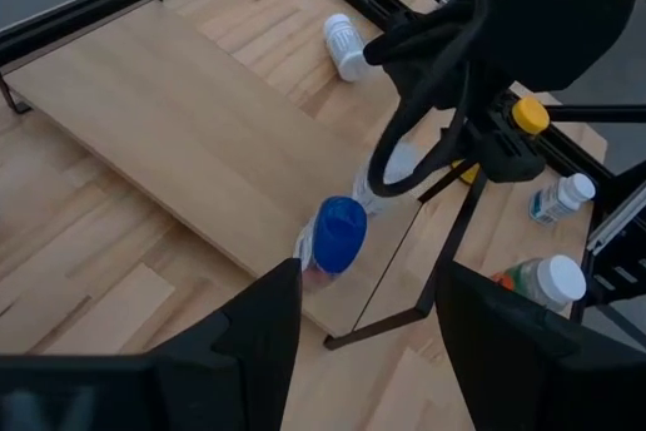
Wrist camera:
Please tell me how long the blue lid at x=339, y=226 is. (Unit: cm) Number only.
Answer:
6.4
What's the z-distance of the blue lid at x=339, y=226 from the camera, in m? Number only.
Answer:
0.327
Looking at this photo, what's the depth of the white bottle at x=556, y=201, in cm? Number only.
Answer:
58.7
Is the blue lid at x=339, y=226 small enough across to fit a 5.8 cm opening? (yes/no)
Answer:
Yes.
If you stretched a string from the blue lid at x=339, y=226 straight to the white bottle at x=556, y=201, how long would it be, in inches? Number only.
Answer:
16.2
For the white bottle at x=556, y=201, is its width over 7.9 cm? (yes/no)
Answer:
No.
